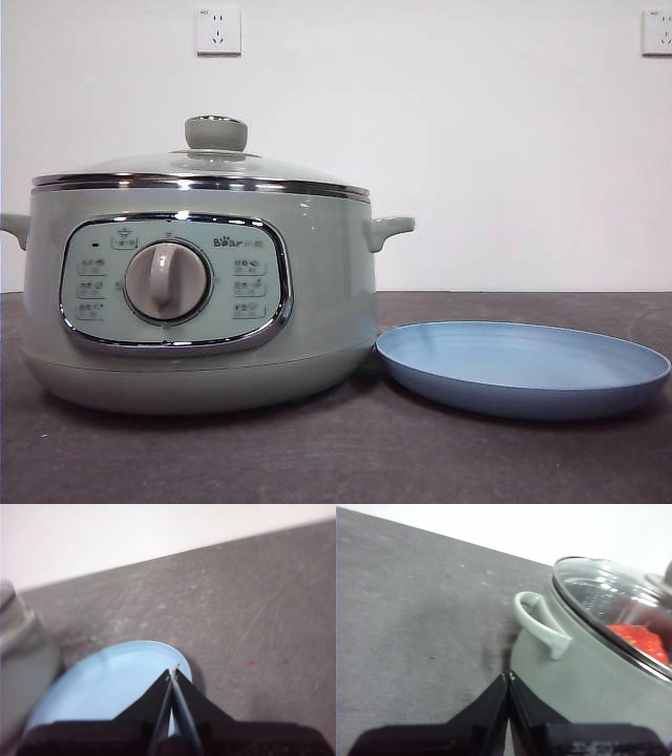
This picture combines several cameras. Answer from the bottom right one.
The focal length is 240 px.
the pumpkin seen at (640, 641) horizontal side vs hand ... Right
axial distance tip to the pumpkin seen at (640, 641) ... 11.1cm
